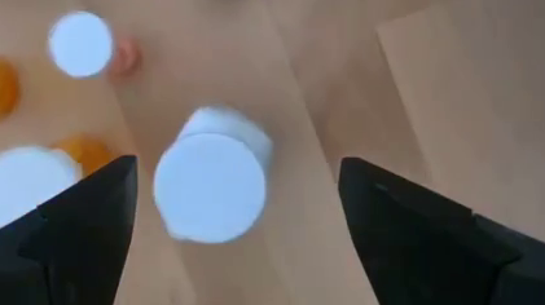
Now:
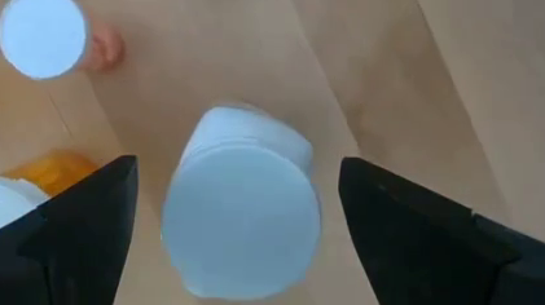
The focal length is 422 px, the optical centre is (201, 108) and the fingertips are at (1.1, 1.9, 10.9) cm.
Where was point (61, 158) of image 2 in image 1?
[84, 140]
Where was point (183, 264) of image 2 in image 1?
[169, 213]
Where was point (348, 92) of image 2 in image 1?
[316, 101]
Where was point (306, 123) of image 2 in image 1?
[278, 124]
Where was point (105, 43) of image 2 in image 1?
[126, 52]
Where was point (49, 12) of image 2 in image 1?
[86, 31]
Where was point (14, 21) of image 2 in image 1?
[62, 36]
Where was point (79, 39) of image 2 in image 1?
[107, 52]
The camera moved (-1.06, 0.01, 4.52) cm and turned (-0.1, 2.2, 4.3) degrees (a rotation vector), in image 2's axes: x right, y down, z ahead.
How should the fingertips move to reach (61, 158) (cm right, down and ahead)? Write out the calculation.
In image 1: (84, 140)
Lens distortion: small
With the camera's turn undone = (84, 140) rotated by (0.1, -2.2, -4.3) degrees = (69, 149)
Parallax in y = 149 - 158 = -9 px, too small to triangulate
Depth by eye ≈ 17.4 cm
Right of the camera = (x - centre x) * depth / focal length = (61 - 201) * 17.4 / 422 = -5.8 cm
Down from the camera = (y - centre y) * depth / focal length = (158 - 108) * 17.4 / 422 = 2.1 cm
From the fingertips = (right, down, depth) - fingertips = (-5.8, 2.1, 17.4) - (1.1, 1.9, 10.9) = (-6.9, 0.2, 6.5) cm
If I closed now, would that point be between the fingertips? no
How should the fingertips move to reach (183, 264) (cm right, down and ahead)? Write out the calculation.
In image 1: (169, 213)
Lens distortion: small
With the camera's turn undone = (169, 213) rotated by (0.1, -2.2, -4.3) degrees = (161, 215)
Parallax in y = 215 - 264 = -49 px
Pixels from centre = 215 - 108 = 107 px
Depth = (focal length * move down - pixels from centre * move ahead) / parallax = (422 * 0.01 - 107 * 4.52) / (-49) = (4.22 - 483.64) / (-49) = -479.42 / (-49) = 9.8 cm
Right of the camera = (x - centre x) * depth / focal length = (183 - 201) * 9.8 / 422 = -0.4 cm
Down from the camera = (y - centre y) * depth / focal length = (264 - 108) * 9.8 / 422 = 3.6 cm
From the fingertips = (right, down, depth) - fingertips = (-0.4, 3.6, 9.8) - (1.1, 1.9, 10.9) = (-1.5, 1.7, -1.1) cm
If I closed now, would that point be between the fingertips? maybe
